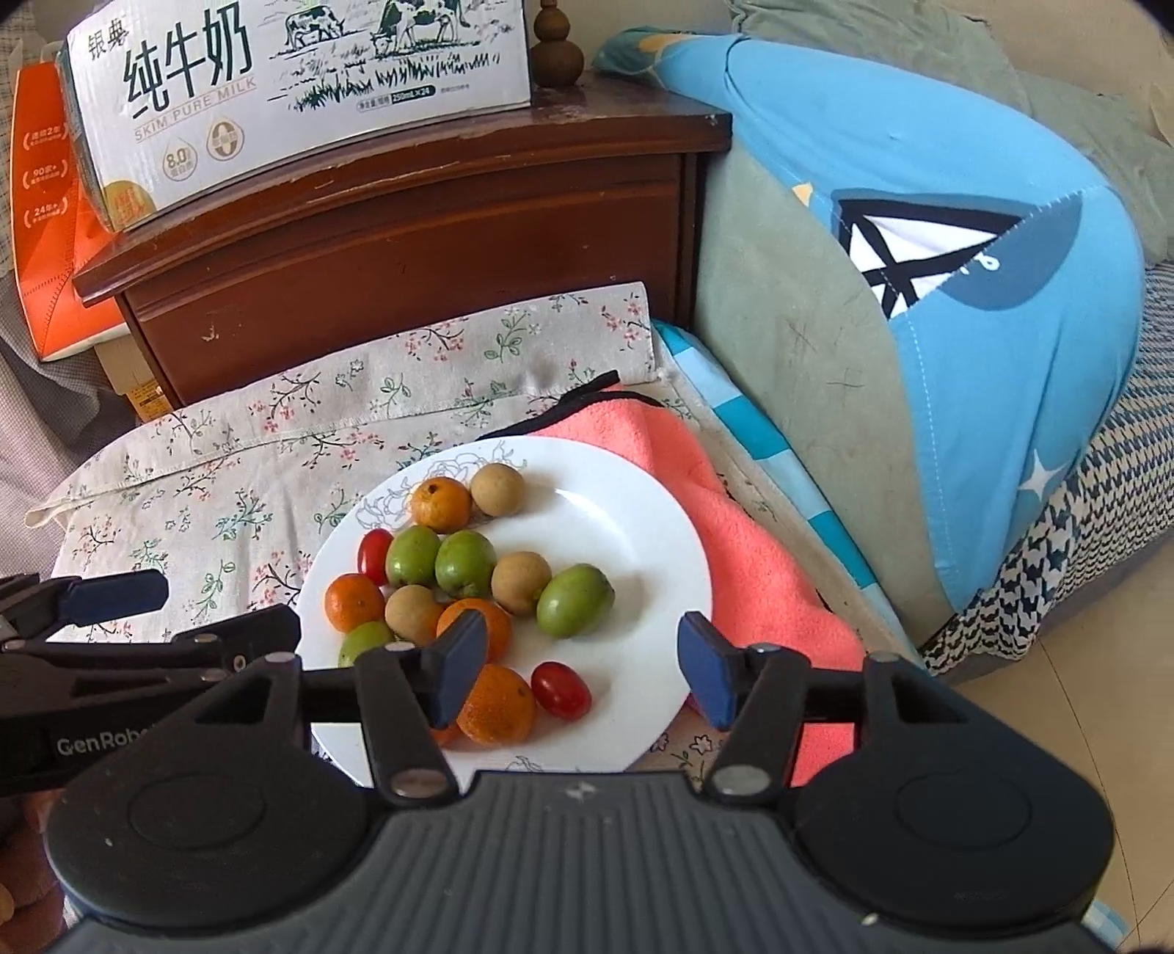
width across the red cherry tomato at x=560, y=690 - 1.9 centimetres.
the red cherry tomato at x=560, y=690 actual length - 2.7 centimetres.
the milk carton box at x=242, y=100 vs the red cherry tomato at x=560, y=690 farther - The milk carton box.
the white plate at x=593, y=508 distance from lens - 27.7 centimetres.
